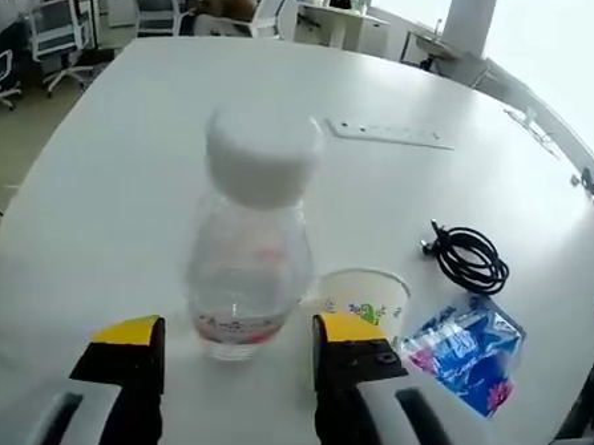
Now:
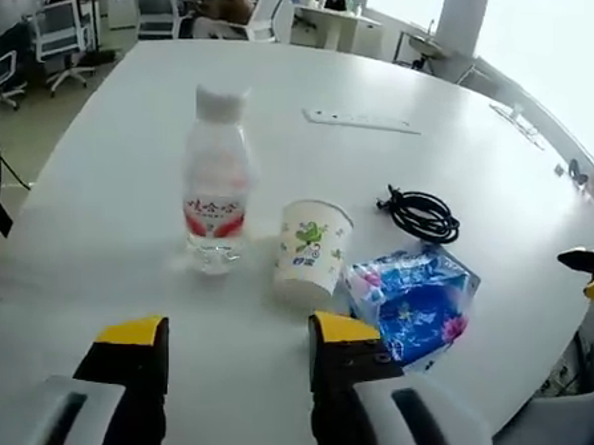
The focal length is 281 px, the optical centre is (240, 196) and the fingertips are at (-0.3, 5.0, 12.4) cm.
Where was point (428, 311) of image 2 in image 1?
[476, 380]
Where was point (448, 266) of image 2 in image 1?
[498, 325]
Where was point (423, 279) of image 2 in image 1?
[476, 348]
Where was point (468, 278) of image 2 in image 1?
[519, 340]
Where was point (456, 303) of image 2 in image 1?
[504, 368]
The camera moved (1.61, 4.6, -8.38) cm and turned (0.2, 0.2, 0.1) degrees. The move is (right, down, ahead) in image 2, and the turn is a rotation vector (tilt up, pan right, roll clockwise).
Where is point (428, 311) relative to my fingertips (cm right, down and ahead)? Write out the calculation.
Match in image 1: (476, 380)
Lens distortion: too large to triangulate
Depth ≈ 21.3 cm
Right of the camera ≈ 18.5 cm
Down from the camera ≈ 11.3 cm
Offset = (right, down, depth) - fingertips = (18.5, 11.3, 21.3) - (-0.3, 5.0, 12.4) = (18.8, 6.3, 8.9) cm
Would closing now pinch that exact spot? no
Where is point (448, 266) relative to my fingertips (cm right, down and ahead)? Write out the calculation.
Match in image 1: (498, 325)
Lens distortion: too large to triangulate
Depth ≈ 24.2 cm
Right of the camera ≈ 23.2 cm
Down from the camera ≈ 7.8 cm
Offset = (right, down, depth) - fingertips = (23.2, 7.8, 24.2) - (-0.3, 5.0, 12.4) = (23.5, 2.8, 11.8) cm
Would closing now pinch that exact spot? no
